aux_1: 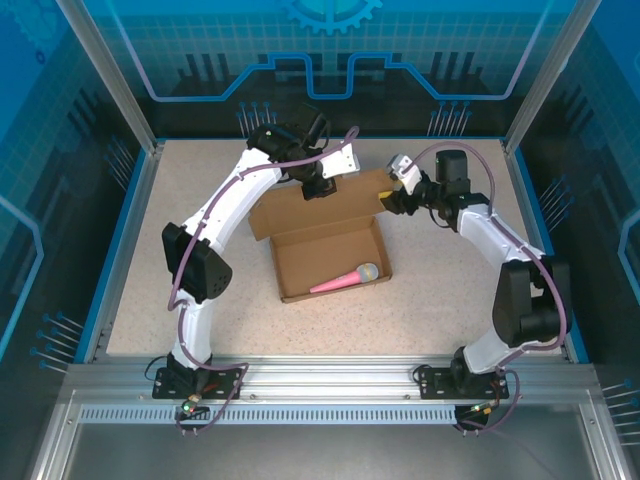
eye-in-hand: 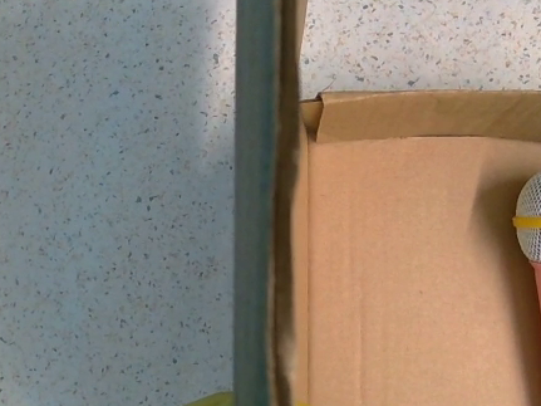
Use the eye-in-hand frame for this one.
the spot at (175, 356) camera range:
311 mm.
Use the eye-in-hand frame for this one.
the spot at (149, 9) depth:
347 mm.
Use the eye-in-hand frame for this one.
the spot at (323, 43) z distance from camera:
330 mm.
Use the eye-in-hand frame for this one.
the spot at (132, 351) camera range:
315 mm.
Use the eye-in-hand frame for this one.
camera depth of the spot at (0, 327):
327 mm.
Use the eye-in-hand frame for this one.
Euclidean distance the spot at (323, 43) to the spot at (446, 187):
122 mm.
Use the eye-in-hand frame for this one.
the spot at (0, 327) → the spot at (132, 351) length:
100 mm.
